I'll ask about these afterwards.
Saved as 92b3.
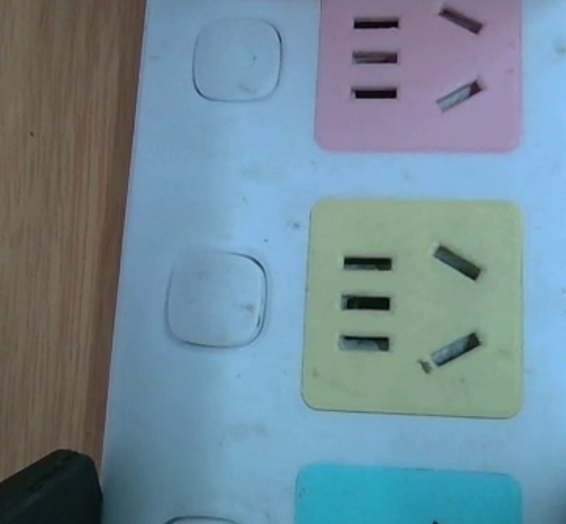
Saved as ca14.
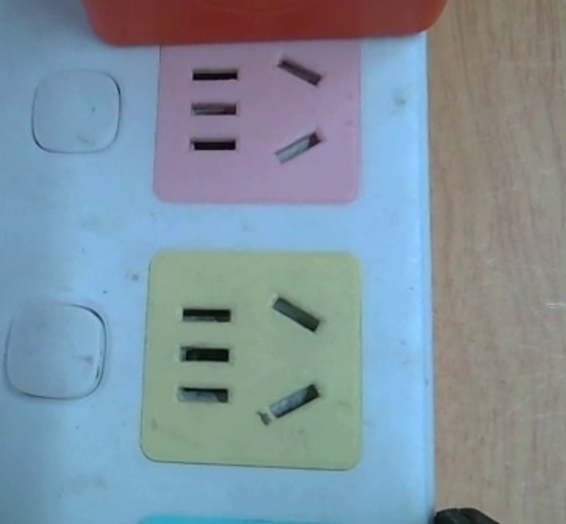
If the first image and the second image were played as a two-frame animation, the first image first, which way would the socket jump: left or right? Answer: Left
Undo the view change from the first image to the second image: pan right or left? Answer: Left
